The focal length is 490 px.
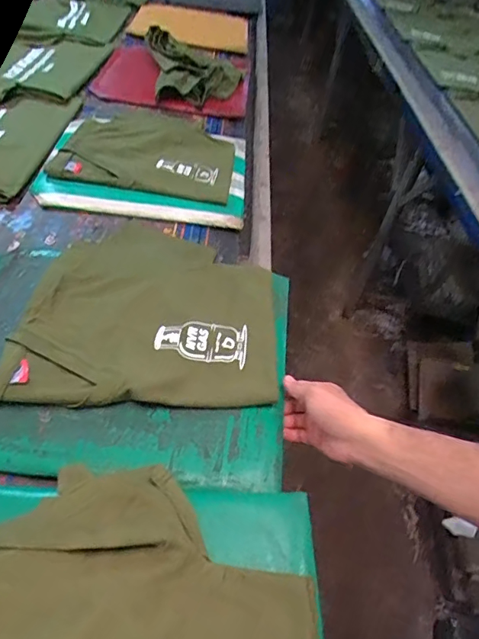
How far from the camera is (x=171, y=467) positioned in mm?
547

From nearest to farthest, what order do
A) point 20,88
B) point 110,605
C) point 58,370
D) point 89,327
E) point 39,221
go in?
1. point 110,605
2. point 58,370
3. point 89,327
4. point 39,221
5. point 20,88

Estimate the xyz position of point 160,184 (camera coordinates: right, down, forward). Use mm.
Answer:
(-158, -269, 974)

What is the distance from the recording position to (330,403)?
56.1 cm

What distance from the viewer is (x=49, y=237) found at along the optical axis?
2.785 feet

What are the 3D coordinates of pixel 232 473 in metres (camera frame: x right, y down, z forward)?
(-0.008, 0.173, 0.546)

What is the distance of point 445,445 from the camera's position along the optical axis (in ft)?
1.627

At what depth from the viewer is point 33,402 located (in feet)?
1.910

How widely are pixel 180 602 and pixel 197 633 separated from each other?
2.7 cm

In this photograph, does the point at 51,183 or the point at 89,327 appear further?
the point at 51,183

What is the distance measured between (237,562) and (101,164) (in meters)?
0.795

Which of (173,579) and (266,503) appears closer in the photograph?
(173,579)

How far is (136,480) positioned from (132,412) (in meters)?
0.095

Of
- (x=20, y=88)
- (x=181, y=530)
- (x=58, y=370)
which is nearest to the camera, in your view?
(x=181, y=530)

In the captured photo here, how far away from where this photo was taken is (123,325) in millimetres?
684

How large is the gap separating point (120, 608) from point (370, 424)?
0.999ft

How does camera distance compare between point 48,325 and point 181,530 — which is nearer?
point 181,530

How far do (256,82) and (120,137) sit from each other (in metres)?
0.604

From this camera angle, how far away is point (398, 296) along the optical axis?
85.33 inches

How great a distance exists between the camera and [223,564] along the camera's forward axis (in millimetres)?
467

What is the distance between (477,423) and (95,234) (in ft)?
4.741

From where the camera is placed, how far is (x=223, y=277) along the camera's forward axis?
750 mm

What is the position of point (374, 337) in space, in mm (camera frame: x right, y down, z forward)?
(533, 71, 1930)
